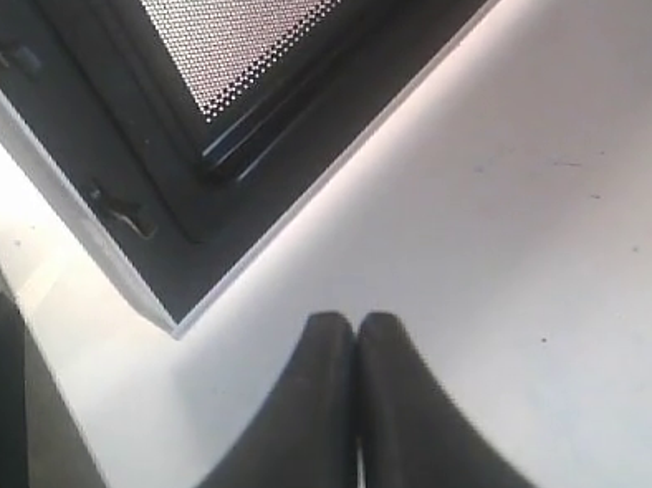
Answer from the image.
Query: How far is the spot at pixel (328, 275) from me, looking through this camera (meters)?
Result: 0.393 m, roughly.
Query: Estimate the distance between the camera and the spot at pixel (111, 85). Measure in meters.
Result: Close to 0.306 m.
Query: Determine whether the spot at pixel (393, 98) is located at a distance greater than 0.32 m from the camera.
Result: Yep.
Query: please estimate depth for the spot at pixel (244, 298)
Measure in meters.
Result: Around 0.398 m.
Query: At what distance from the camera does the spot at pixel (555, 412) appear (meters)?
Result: About 0.317 m.
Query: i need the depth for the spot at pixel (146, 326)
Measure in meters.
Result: Its depth is about 0.404 m.
